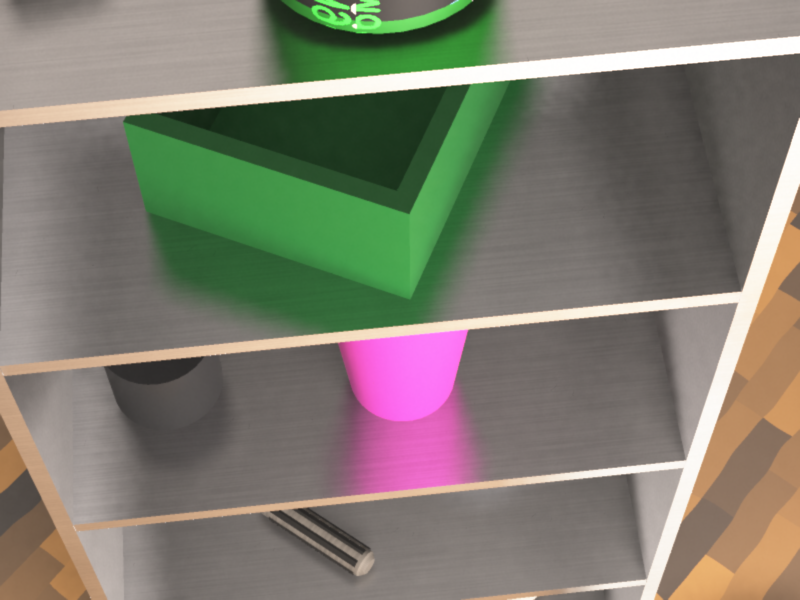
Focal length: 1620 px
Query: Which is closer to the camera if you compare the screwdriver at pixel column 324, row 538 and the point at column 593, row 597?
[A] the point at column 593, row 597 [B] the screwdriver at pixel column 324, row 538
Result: B
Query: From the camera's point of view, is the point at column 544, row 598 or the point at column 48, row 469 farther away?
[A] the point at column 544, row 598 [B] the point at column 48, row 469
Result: A
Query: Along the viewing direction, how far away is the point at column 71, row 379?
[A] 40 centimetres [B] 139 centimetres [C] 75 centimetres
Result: C
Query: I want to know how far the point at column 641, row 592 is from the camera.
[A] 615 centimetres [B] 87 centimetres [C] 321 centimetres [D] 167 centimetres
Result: B
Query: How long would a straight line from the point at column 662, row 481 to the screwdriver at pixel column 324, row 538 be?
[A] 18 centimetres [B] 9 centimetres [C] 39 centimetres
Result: A
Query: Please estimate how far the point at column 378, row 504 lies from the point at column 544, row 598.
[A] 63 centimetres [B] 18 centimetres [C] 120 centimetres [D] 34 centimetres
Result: B
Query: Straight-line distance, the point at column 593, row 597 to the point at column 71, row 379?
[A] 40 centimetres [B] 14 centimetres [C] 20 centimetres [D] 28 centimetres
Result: A
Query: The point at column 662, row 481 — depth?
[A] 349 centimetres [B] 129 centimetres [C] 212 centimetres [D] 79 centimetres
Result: D
